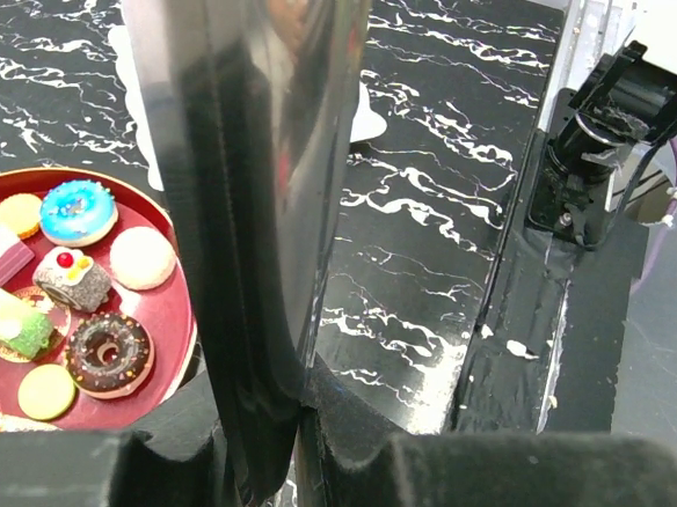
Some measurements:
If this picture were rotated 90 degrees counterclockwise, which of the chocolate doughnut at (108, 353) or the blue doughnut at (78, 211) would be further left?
The blue doughnut.

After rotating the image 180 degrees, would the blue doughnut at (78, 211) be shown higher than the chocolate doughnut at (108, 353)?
No.

